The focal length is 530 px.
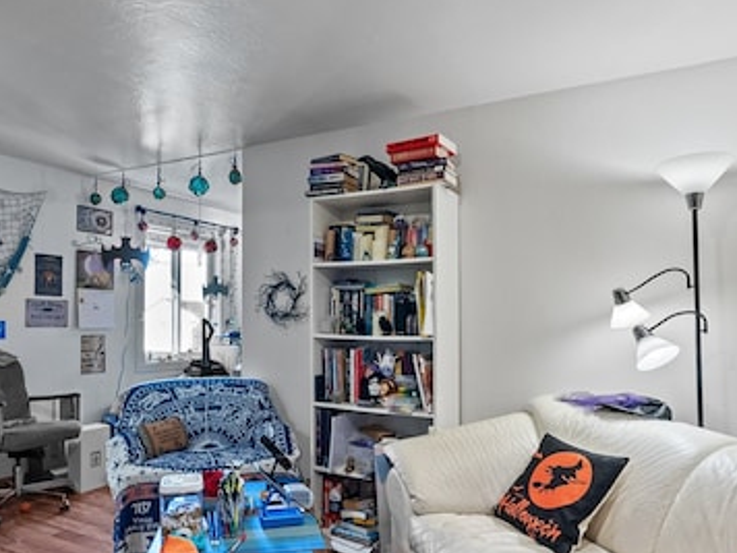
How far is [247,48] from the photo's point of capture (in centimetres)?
224

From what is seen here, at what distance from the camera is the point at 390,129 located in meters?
3.08

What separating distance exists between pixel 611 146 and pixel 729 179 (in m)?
0.50

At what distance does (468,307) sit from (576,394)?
2.26ft

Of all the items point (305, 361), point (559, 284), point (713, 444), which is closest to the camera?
point (713, 444)

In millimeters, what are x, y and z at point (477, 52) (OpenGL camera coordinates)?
(451, 921, -2300)

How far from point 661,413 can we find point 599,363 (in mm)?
361

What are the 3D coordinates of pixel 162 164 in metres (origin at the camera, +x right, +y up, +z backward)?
(-1.51, 0.80, -3.94)

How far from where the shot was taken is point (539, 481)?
1.96 meters

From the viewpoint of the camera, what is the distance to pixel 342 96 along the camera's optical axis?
2.75 metres

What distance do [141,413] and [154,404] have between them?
85 millimetres

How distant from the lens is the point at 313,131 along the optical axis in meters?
3.25

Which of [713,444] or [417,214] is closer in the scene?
[713,444]

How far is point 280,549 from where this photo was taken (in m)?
1.59

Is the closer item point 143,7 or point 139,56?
point 143,7

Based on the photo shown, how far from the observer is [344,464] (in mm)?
2832

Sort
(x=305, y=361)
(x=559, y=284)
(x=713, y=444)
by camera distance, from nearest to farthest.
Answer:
(x=713, y=444), (x=559, y=284), (x=305, y=361)

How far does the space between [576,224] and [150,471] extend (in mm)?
2345

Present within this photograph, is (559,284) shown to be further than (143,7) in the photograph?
Yes

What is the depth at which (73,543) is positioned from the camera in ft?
8.72

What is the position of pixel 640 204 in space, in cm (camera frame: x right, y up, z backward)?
(123, 32, -244)

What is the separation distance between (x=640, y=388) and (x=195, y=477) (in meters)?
1.98

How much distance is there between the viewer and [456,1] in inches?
75.8
